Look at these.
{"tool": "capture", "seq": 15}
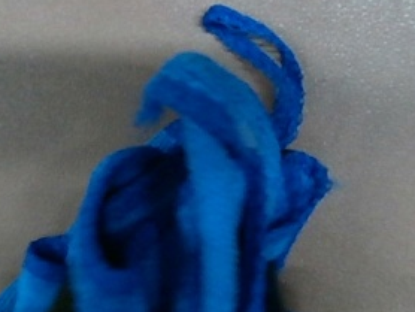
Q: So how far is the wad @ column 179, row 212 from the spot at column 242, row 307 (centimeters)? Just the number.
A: 2
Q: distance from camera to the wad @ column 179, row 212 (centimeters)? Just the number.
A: 13
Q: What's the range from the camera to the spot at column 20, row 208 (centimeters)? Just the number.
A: 16
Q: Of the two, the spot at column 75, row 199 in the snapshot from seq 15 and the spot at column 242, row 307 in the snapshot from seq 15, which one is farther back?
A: spot at column 75, row 199 in the snapshot from seq 15
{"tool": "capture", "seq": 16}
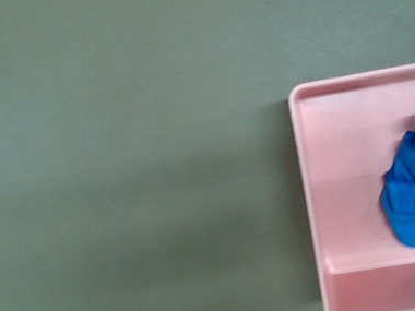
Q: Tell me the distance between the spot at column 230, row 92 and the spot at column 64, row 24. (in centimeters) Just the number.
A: 20
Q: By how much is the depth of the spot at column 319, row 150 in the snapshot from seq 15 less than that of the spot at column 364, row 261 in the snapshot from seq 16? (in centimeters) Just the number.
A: 33
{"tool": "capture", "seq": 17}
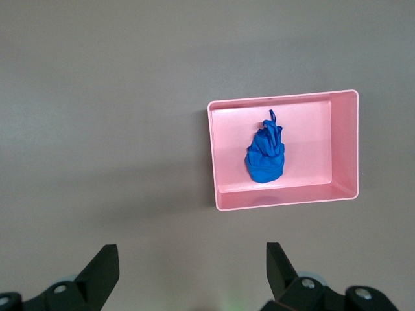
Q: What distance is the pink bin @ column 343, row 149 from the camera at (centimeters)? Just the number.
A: 60
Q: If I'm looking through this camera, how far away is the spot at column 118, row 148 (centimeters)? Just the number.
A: 63
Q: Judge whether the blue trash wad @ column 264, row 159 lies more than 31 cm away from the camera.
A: Yes.
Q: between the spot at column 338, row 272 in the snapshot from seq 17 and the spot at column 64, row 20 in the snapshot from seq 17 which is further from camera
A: spot at column 338, row 272 in the snapshot from seq 17
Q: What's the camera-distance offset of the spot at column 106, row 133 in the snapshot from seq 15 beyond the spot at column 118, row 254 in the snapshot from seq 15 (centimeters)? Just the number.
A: 2
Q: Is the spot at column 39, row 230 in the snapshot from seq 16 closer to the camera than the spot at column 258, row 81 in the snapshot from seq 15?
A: No.
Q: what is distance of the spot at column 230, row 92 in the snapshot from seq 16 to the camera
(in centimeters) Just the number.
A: 48
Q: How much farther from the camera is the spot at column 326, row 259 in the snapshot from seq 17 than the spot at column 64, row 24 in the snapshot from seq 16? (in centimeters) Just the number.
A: 18
